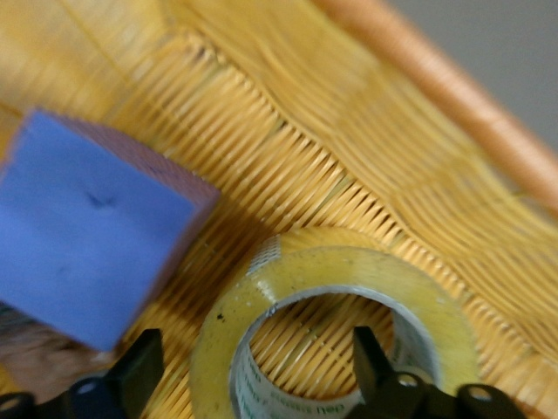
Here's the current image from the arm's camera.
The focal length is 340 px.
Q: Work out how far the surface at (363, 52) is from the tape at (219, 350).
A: 11.7 cm
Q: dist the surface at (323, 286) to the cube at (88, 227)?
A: 8.4 cm
